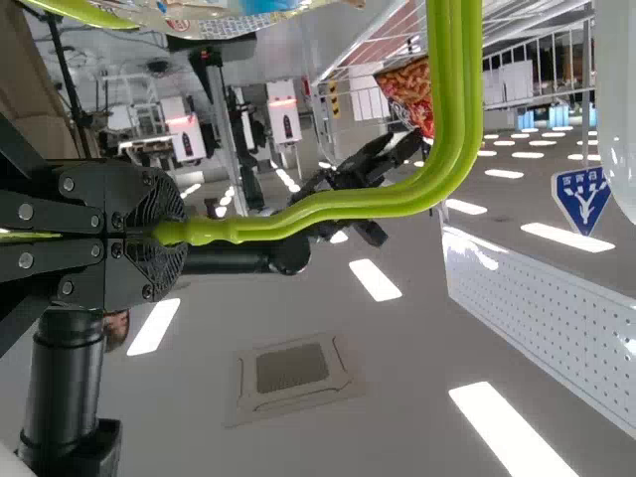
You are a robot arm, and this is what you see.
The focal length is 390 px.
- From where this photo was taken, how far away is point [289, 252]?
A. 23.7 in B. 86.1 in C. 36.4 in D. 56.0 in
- A
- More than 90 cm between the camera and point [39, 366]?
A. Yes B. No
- B
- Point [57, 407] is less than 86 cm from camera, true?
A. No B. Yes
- B
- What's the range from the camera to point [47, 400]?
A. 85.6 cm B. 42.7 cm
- B
